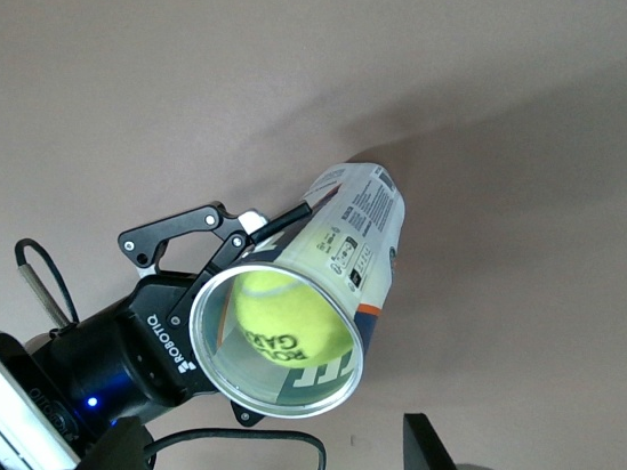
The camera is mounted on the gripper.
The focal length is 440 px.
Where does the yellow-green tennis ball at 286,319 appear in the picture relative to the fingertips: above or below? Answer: above
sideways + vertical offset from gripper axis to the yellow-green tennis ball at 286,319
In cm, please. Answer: 0.3 right, then 2.7 up
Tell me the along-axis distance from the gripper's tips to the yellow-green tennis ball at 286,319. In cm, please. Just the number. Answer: 4.6
